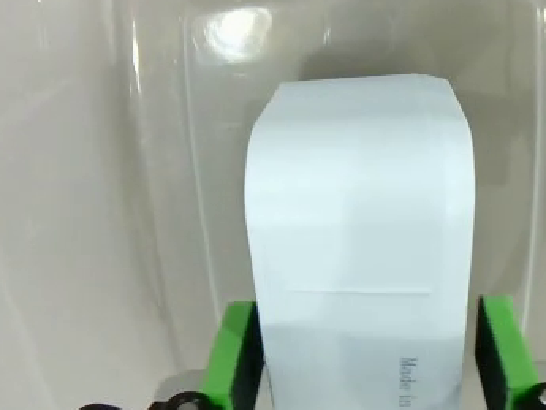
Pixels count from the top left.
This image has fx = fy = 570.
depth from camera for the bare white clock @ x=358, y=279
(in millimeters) 111mm
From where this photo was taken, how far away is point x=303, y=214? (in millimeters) 108mm
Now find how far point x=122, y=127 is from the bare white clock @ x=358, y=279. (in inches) 4.5in
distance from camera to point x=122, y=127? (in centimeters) 19.4cm
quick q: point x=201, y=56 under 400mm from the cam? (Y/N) Y
